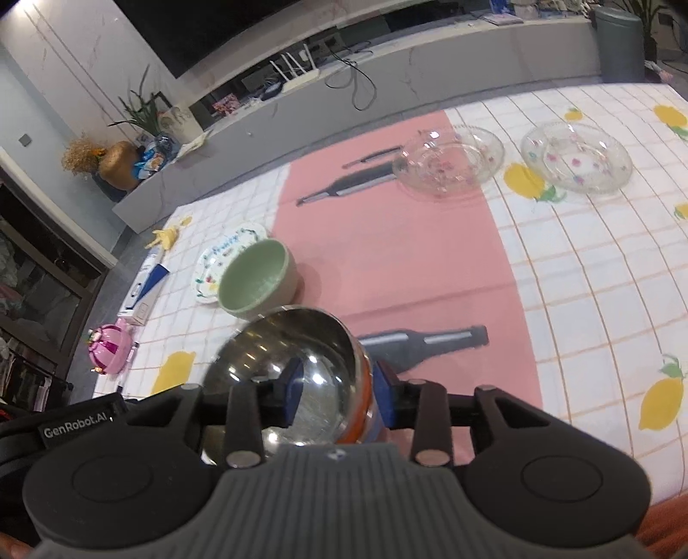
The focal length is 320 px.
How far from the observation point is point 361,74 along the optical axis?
3.809ft

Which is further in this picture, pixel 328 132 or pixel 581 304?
pixel 328 132

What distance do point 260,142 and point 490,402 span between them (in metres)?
1.661

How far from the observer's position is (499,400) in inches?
3.11

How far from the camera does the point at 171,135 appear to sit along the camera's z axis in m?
1.586

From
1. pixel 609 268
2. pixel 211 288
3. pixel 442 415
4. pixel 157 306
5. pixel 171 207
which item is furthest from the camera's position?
pixel 171 207

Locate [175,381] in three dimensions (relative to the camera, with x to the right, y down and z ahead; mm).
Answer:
(-217, 122, 376)

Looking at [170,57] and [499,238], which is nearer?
[499,238]

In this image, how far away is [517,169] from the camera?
1.040 ft

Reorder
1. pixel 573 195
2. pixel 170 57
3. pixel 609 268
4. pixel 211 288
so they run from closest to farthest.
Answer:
1. pixel 609 268
2. pixel 573 195
3. pixel 211 288
4. pixel 170 57

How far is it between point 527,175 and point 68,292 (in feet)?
8.684

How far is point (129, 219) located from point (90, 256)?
44.5 cm

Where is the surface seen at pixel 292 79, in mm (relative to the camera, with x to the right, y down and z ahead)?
(-228, -1027, 1328)

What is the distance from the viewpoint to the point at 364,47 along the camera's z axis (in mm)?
1255

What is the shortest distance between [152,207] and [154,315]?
5.753ft

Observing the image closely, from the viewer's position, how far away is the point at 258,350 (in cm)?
18.8

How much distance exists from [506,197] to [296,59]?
4.825 ft

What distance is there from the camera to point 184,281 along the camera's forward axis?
0.500 metres

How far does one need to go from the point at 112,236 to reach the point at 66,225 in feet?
1.434

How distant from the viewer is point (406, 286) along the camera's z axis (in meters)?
0.302

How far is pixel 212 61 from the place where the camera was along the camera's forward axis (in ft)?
4.255

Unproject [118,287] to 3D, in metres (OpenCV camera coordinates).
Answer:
(-1.427, -0.010, 1.737)

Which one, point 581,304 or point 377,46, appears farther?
point 377,46
